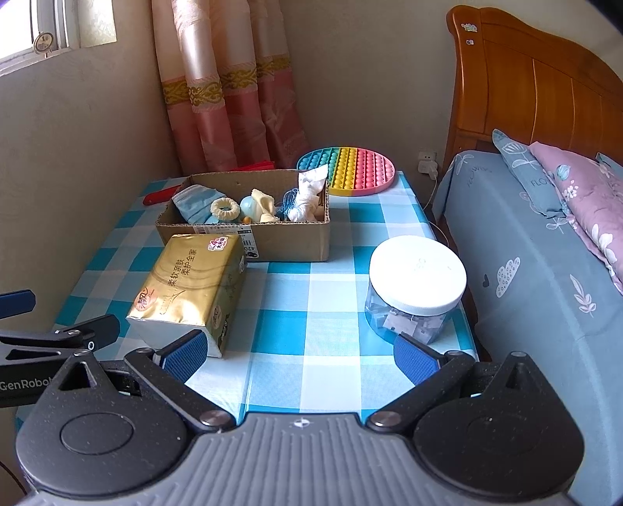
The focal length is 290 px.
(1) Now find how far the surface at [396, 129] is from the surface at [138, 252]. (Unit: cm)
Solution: 111.3 cm.
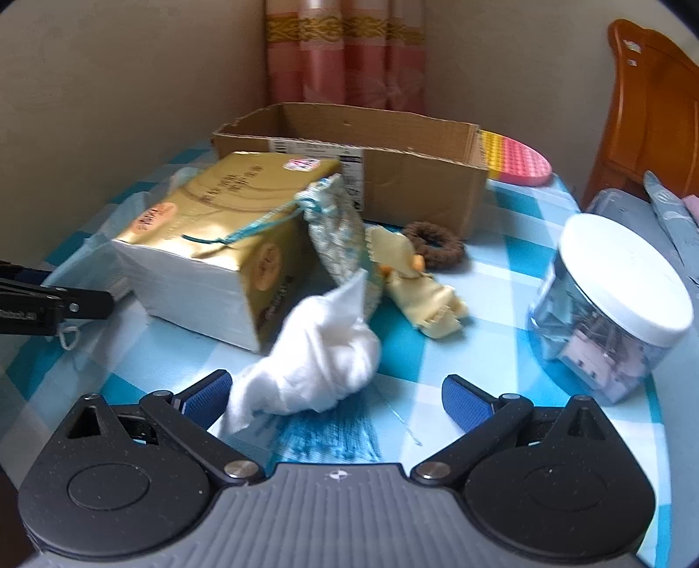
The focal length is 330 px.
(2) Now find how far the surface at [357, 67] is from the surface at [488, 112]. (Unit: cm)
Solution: 62.0 cm.
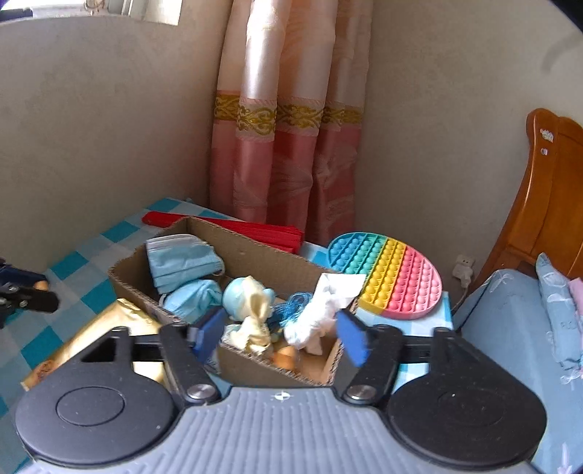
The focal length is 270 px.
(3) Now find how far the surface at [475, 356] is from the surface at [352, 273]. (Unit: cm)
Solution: 32.3 cm.
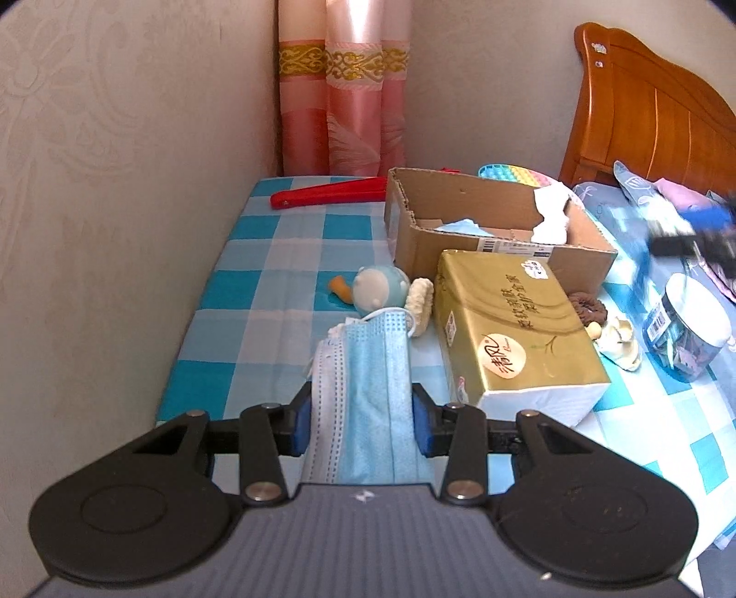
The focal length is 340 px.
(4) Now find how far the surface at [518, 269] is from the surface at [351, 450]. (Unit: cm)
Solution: 19.9 cm.
